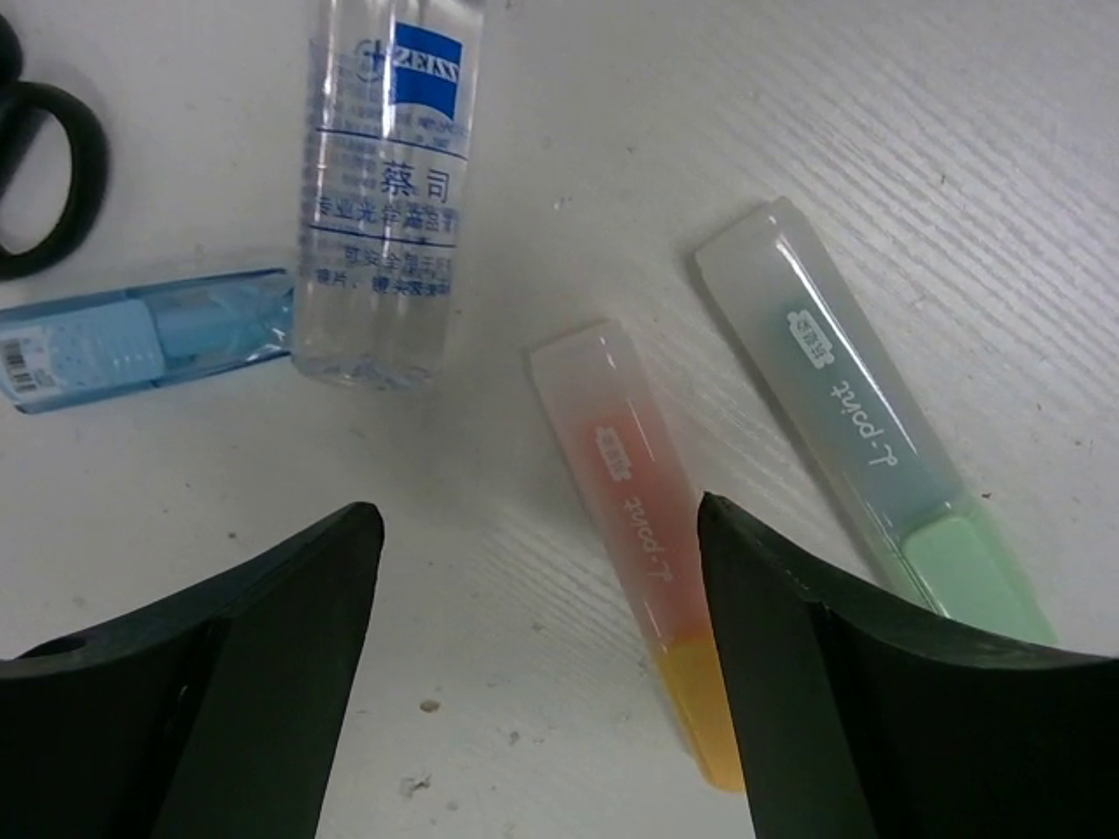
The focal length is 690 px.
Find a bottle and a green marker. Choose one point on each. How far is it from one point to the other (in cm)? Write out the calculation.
Bottle: at (394, 62), depth ≈ 12.2 cm
Green marker: at (771, 275), depth ≈ 13.8 cm
Difference across the image ≈ 8.0 cm
Depth difference = 13.8 - 12.2 = 1.6 cm
Total distance = √(difference across the image² + depth difference²) = √(8.0² + 1.6²) = 8.2 cm
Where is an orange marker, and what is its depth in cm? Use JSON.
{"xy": [639, 493], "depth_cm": 15.2}
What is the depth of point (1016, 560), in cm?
15.4
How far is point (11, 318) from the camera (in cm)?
16.4
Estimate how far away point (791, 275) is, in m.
0.14
